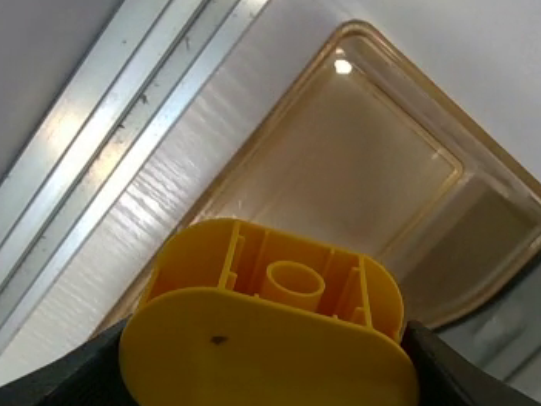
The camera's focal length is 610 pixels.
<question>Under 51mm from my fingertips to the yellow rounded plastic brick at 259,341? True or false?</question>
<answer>True</answer>
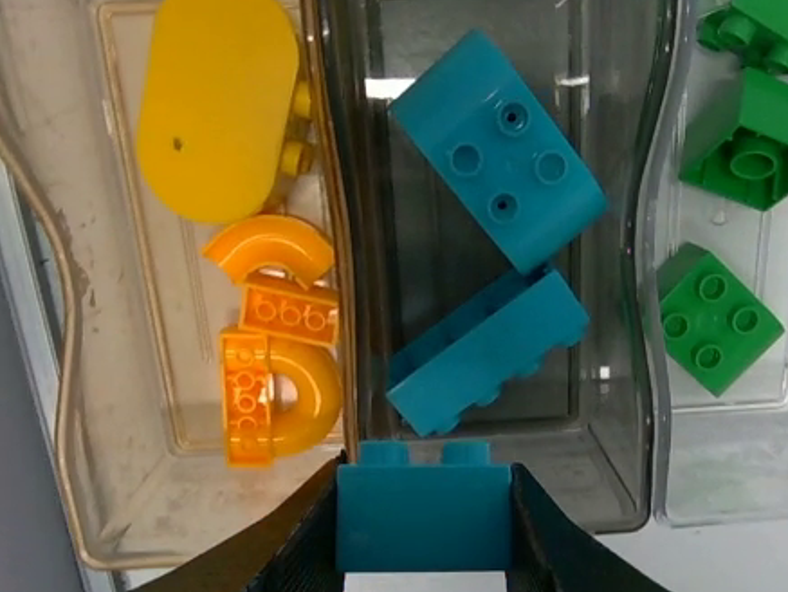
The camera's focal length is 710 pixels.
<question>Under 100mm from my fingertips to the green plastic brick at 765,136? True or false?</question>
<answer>False</answer>
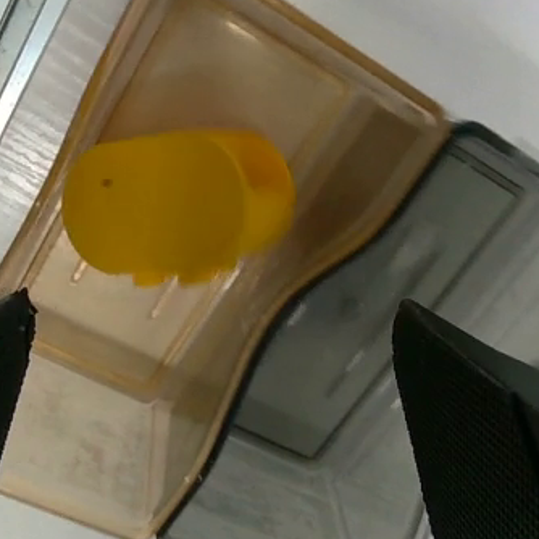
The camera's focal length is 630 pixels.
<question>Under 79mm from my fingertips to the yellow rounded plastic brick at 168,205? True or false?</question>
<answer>True</answer>
